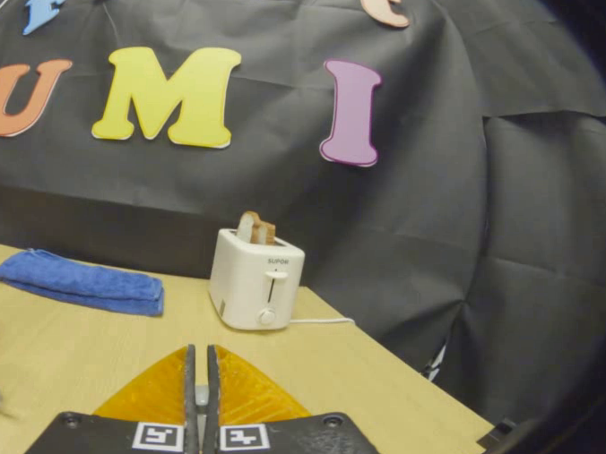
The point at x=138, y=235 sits 58.3 centimeters from the camera.
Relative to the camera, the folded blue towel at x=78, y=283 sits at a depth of 39.5 centimeters.
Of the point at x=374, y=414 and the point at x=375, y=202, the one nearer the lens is the point at x=374, y=414.
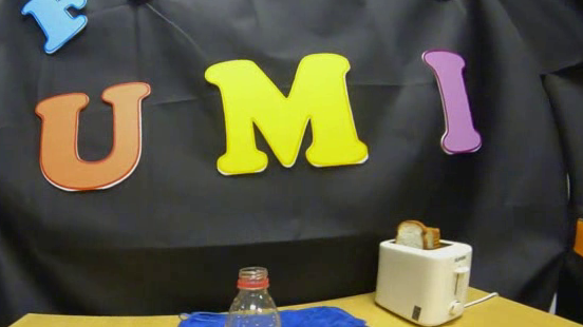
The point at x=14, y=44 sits 63.6 centimeters from the camera.
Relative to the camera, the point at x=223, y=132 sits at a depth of 69.1 centimeters.
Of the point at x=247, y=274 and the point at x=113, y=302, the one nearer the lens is the point at x=247, y=274.
